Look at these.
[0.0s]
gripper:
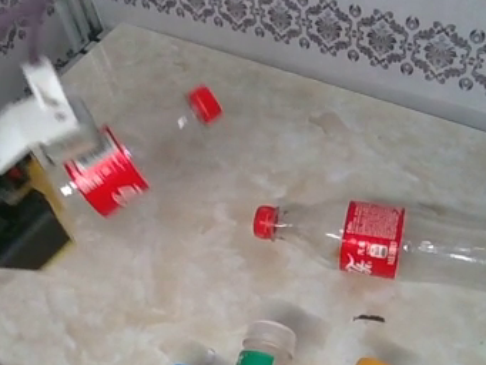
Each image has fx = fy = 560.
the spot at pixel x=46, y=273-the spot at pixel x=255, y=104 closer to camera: the spot at pixel x=46, y=273
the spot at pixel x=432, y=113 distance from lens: 0.629 metres
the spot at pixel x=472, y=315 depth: 0.474 metres
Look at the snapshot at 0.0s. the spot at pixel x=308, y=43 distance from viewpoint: 0.655 metres
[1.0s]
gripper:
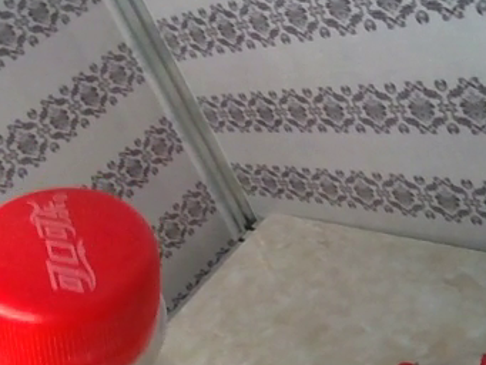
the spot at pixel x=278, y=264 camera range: 0.862 metres
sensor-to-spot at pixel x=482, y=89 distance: 0.595 metres
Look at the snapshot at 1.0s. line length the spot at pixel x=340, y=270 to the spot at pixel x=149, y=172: 0.334 metres
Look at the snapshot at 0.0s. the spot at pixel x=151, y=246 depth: 0.556 metres
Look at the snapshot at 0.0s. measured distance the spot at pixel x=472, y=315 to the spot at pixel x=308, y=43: 0.342 metres
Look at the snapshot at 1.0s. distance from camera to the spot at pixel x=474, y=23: 0.558 metres
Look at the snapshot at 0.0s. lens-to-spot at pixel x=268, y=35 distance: 0.679 metres
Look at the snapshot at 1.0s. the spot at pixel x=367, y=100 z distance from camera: 0.696 metres
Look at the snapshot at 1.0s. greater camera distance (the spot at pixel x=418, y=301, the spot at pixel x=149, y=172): the spot at pixel x=149, y=172
